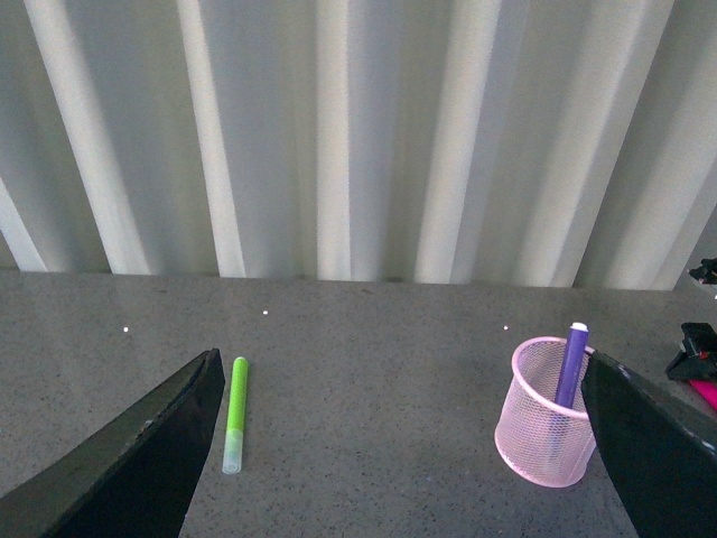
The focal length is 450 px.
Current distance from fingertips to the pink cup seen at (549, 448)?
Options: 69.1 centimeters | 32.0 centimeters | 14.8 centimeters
32.0 centimeters

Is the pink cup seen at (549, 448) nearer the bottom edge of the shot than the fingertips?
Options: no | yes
yes

